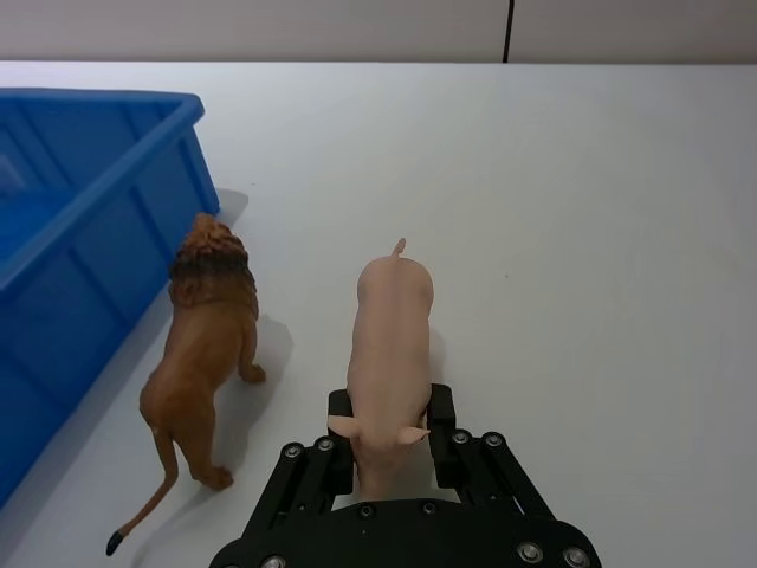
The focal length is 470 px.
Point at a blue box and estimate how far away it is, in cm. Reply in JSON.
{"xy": [107, 113], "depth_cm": 27.7}
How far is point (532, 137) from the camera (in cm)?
34.4
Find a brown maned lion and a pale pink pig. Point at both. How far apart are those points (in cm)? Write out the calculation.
Brown maned lion: at (211, 343), depth ≈ 17.2 cm
Pale pink pig: at (390, 321), depth ≈ 16.7 cm
Gap in the image plane ≈ 6.7 cm
Depth gap = 17.2 - 16.7 = 0.5 cm
Distance = sqrt(gap in the image plane^2 + depth gap^2) = sqrt(6.7^2 + 0.5^2) = 6.7 cm
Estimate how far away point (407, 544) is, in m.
0.100
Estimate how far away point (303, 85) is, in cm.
42.9
